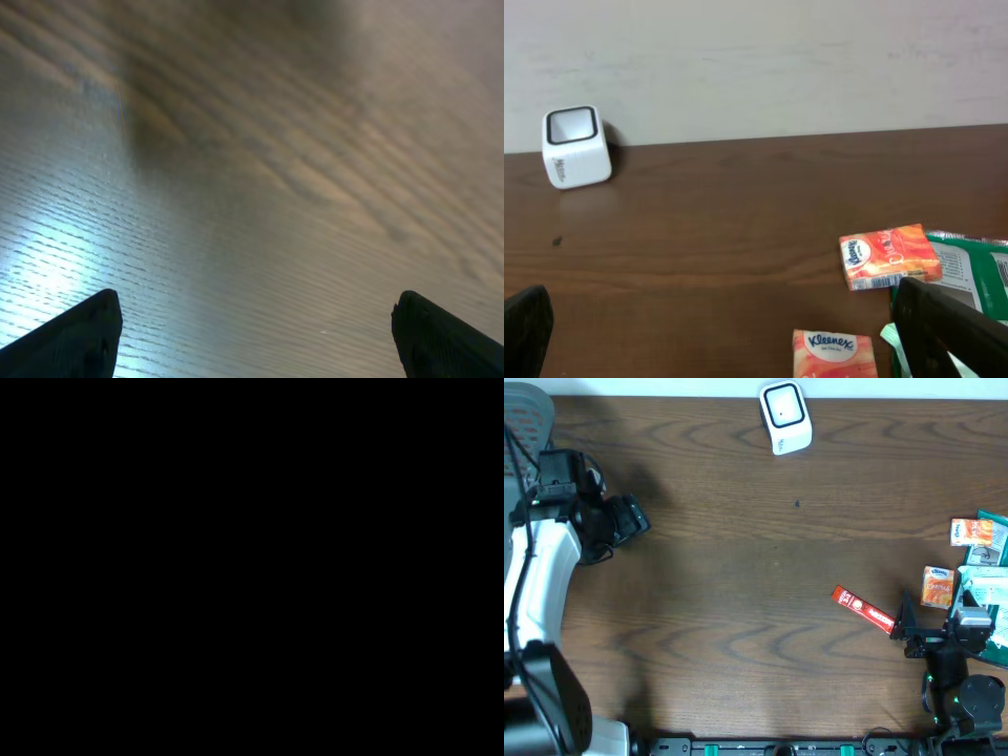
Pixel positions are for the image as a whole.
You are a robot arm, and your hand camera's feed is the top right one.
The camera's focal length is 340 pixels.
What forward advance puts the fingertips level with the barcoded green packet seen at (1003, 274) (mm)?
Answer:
164 millimetres.
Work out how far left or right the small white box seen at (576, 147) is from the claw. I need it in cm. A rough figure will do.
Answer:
20 centimetres left.
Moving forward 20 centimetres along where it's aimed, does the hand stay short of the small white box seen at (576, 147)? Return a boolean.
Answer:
True
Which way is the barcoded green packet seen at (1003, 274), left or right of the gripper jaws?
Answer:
Right.
